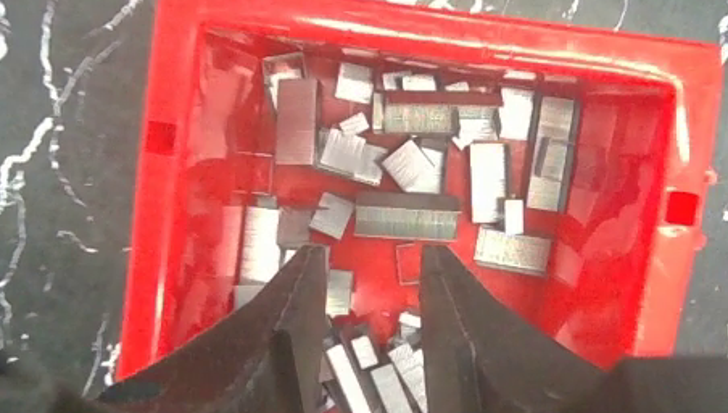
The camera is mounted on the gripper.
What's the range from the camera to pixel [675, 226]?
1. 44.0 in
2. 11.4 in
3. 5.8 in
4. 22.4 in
3
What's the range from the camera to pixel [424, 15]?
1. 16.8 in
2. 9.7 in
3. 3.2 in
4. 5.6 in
4
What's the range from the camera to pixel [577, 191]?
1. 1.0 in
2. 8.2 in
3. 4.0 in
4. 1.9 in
2
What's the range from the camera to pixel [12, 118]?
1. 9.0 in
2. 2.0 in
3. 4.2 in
1
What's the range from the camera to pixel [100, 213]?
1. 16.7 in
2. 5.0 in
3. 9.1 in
3
